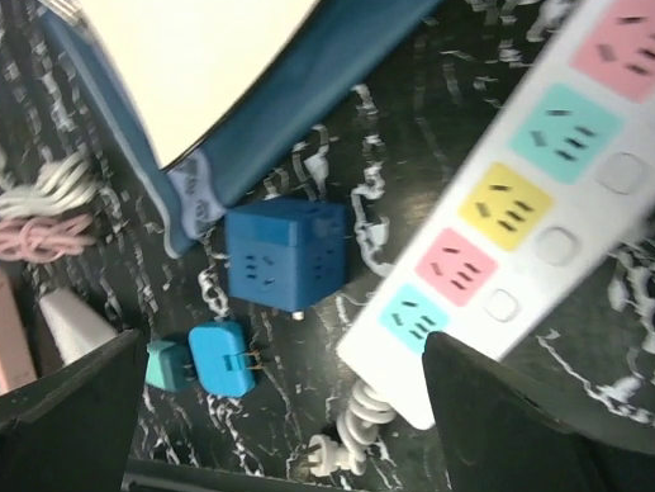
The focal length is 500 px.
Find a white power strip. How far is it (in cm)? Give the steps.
Pixel: (582, 155)
Edge pixels: (480, 142), (617, 241)
Apparent size = √((617 - 480)² + (241 - 142)²) = 169 px
True size ≈ 7.7 cm
Depth = focal length · true size / apparent size = 500 · 7.7 / 169 = 22.8 cm
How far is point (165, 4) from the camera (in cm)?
35.4
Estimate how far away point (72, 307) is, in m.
0.543
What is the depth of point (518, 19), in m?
0.246
